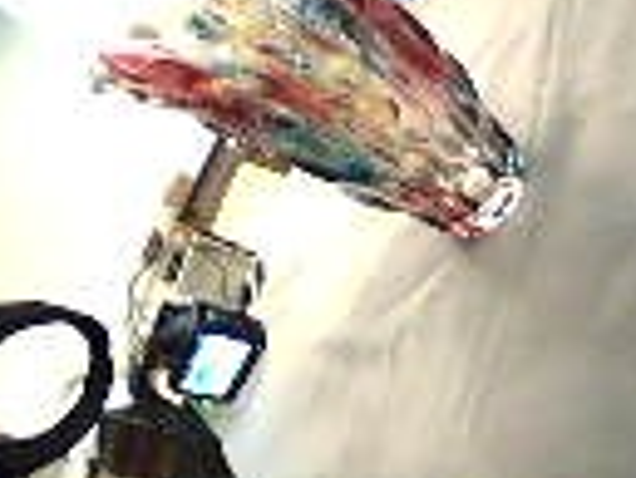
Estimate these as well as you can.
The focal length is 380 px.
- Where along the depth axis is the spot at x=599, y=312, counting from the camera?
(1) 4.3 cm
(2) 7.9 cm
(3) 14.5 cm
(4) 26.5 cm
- (3) 14.5 cm
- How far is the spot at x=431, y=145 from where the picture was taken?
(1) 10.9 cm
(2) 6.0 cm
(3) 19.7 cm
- (3) 19.7 cm
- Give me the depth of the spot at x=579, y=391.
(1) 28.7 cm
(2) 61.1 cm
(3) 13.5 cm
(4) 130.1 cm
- (3) 13.5 cm
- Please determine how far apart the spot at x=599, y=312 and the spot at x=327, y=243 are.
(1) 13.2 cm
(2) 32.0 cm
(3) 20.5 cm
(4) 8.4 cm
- (2) 32.0 cm
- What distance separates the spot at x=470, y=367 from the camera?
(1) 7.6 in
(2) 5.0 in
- (1) 7.6 in
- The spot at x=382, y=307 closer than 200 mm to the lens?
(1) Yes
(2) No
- (2) No
